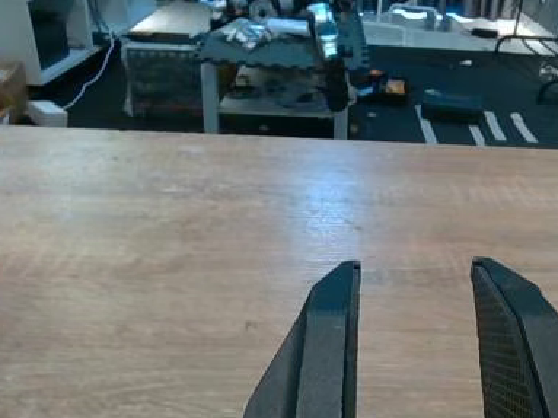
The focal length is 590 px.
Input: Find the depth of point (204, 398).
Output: About 11.2 inches from the camera.
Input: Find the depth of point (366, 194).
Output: About 18.3 inches from the camera.
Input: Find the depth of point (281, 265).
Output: About 15.0 inches from the camera.
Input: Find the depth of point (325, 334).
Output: About 3.1 inches from the camera.
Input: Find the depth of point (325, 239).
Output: About 16.1 inches from the camera.
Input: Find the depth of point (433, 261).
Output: About 15.0 inches from the camera.
